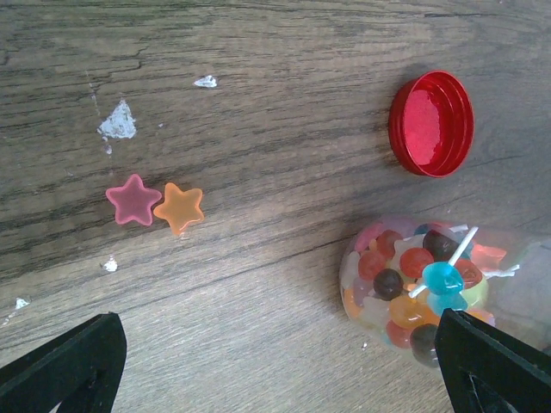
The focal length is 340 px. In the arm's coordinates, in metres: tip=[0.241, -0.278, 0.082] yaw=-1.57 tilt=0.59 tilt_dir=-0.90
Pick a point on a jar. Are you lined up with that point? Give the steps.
Jar: pixel (397, 286)
Spot straight below the gripper: (207, 271)
Gap right in the image ≈ 0.078 m
Gap up in the image ≈ -0.007 m
Image right, in the arm's axes = (cos(yaw), sin(yaw)) = (cos(-1.57), sin(-1.57)) = (0.001, -1.000)
Image up, in the arm's axes = (-sin(yaw), cos(yaw)) = (1.000, 0.001)
Move = gap right × image right + gap up × image up = 0.078 × (0.001, -1.000) + (-0.007) × (1.000, 0.001) = (-0.007, -0.078) m
Goal = tip + move = (0.241, -0.278) + (-0.007, -0.078) = (0.234, -0.356) m
Distance to move = √((-0.007)² + (-0.078)²) = 0.078 m
Lined up (within 0.02 m)? 0.078 ≥ 0.02, so no
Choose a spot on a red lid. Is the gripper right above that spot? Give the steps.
Red lid: pixel (431, 120)
Spot straight below the gripper: (207, 271)
Gap right in the image ≈ 0.151 m
Gap up in the image ≈ 0.082 m
Image right, in the arm's axes = (cos(yaw), sin(yaw)) = (cos(-1.57), sin(-1.57)) = (0.001, -1.000)
Image up, in the arm's axes = (-sin(yaw), cos(yaw)) = (1.000, 0.001)
Move = gap right × image right + gap up × image up = 0.151 × (0.001, -1.000) + 0.082 × (1.000, 0.001) = (0.082, -0.151) m
Goal = tip + move = (0.241, -0.278) + (0.082, -0.151) = (0.323, -0.429) m
Distance to move = √(0.082² + (-0.151)²) = 0.172 m
Lined up (within 0.02 m)? 0.172 ≥ 0.02, so no
